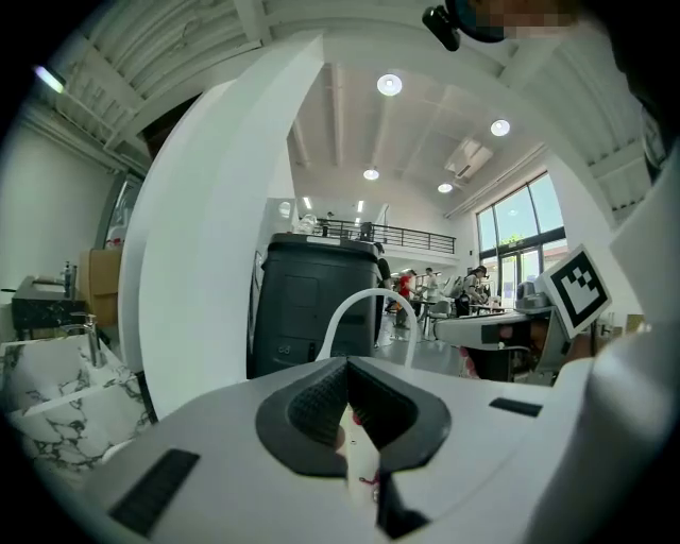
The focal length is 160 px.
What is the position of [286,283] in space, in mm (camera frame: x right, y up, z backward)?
(-235, -35, -646)

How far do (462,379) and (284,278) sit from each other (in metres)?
0.663

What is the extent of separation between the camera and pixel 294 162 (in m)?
5.451

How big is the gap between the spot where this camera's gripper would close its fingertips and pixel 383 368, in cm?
2.9

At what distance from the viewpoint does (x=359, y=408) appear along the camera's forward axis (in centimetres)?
8.5

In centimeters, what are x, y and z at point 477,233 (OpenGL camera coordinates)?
(498.5, 154.4, -482.4)

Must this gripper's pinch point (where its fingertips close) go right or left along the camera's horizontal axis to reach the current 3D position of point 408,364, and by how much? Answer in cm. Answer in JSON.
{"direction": "right", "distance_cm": 14.6}

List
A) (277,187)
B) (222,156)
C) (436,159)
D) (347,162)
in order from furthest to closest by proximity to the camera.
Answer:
(347,162)
(436,159)
(277,187)
(222,156)

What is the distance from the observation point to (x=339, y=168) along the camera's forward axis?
17.943 ft

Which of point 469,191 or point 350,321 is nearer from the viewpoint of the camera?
point 350,321

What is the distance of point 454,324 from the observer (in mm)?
153

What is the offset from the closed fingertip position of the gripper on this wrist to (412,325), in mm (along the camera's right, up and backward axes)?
(152, -63, -233)

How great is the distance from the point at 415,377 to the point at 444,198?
24.824ft

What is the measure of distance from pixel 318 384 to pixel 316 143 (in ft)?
21.715

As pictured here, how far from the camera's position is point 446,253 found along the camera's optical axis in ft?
18.951

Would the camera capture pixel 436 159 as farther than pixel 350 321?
Yes

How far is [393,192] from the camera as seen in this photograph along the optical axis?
5.650m

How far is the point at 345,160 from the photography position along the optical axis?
537.4 cm

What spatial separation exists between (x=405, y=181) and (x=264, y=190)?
6.648 meters

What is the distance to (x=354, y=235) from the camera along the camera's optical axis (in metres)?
6.115

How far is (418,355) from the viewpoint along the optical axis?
6.815 feet

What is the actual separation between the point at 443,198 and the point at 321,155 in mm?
5110

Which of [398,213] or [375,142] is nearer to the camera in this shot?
[375,142]

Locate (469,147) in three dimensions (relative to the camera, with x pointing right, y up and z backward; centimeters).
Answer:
(358.4, 363.5, -311.4)

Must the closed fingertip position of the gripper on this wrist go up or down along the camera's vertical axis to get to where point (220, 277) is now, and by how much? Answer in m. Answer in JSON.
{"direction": "up", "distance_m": 0.046}

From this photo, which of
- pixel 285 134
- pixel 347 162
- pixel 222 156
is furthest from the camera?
pixel 347 162

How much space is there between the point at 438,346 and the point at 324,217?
569.8 centimetres
